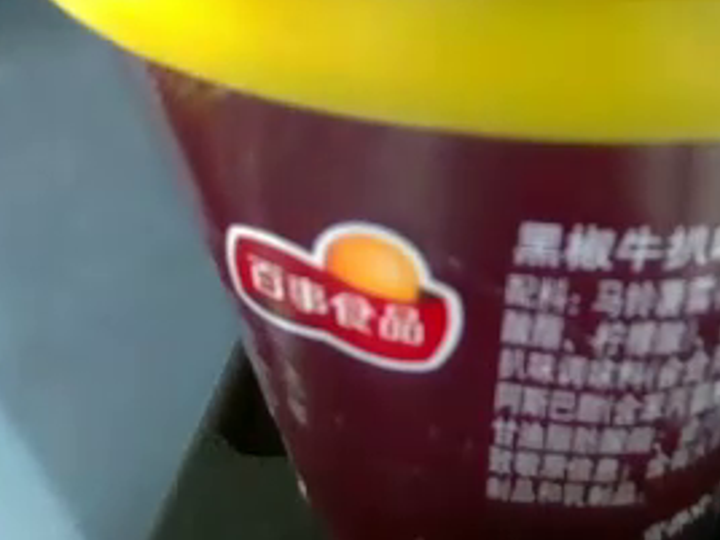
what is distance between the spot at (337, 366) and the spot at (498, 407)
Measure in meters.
0.011

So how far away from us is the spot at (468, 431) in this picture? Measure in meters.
0.061

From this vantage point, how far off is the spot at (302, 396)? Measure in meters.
0.067

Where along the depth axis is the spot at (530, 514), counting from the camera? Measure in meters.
0.065

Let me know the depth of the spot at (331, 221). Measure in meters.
0.052

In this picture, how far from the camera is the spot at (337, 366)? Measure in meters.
0.061

